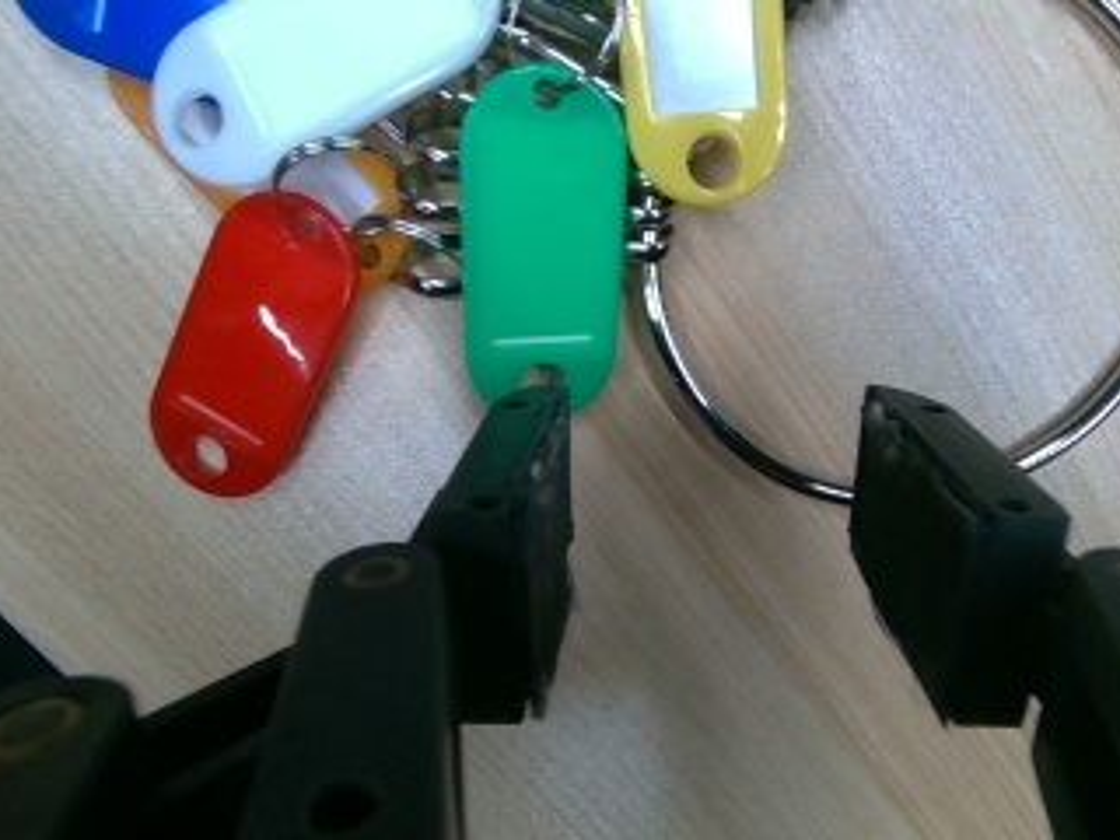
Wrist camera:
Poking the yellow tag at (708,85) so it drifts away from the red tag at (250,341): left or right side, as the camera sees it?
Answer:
left
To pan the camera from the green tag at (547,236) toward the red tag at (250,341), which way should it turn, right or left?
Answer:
left
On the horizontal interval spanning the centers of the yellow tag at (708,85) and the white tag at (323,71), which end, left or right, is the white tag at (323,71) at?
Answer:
left
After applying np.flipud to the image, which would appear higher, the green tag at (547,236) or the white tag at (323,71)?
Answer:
the green tag
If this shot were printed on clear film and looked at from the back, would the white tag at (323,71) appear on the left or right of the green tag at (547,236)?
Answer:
right
